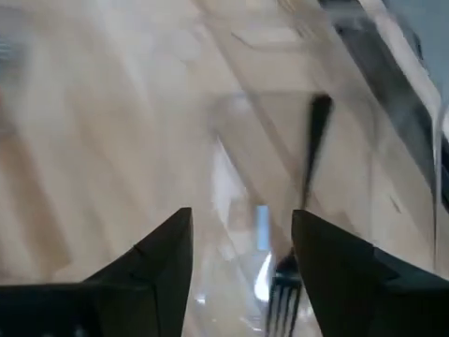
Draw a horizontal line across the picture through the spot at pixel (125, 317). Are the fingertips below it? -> No.
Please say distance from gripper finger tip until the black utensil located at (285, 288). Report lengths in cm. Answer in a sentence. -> The gap from the gripper tips to the black utensil located at (285, 288) is around 17.5 cm.
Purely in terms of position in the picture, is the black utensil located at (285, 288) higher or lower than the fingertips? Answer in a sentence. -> In the picture, the black utensil located at (285, 288) appears lower than the fingertips.
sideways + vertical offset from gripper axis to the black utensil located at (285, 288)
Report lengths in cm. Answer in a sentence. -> In the gripper frame, pointing the fingers straight at the black utensil located at (285, 288) calls for a shift of 4.3 cm right and 13.0 cm down.
